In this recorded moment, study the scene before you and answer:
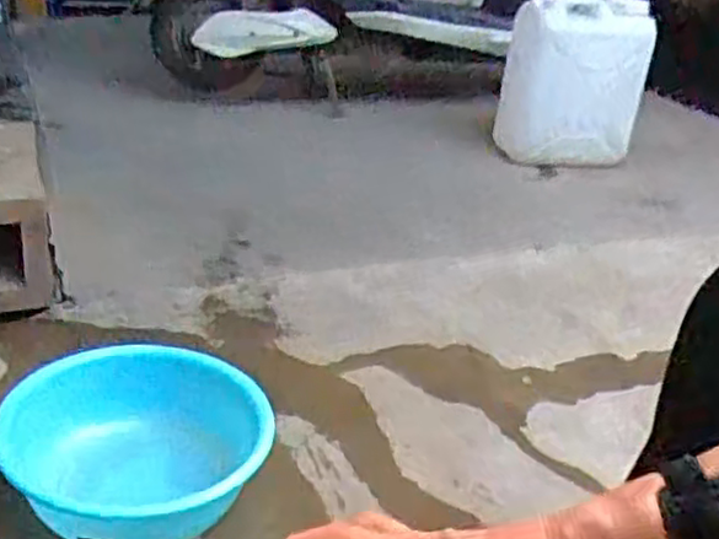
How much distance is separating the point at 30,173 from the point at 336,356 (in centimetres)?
95.6

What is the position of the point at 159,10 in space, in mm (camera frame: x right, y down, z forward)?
(-649, -843, 2625)

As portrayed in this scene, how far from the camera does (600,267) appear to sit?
85.22 inches

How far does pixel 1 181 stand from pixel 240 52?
41.43 inches

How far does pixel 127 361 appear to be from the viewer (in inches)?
48.74

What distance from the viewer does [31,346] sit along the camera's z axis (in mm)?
1546

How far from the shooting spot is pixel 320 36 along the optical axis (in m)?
2.761

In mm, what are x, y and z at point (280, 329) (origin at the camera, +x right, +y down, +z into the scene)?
(-156, 118, 1634)

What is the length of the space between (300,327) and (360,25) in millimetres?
1562

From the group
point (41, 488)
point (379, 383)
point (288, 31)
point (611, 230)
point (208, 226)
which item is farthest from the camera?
point (288, 31)

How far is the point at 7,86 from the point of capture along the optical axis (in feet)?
8.336

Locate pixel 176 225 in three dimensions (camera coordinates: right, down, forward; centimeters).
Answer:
(-43.0, -10.4, 191.7)

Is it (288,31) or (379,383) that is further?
(288,31)

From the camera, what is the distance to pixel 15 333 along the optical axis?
5.012ft

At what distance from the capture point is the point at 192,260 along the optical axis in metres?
1.731

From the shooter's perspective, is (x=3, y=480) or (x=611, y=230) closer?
(x=3, y=480)

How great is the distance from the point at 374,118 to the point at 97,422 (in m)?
1.948

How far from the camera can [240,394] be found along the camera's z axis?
1.250m

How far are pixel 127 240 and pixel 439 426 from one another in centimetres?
90.4

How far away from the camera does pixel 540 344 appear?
168.5 centimetres

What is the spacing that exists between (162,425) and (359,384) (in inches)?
15.73

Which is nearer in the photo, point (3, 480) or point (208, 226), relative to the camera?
point (3, 480)

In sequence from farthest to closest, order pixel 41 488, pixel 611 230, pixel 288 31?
pixel 288 31
pixel 611 230
pixel 41 488
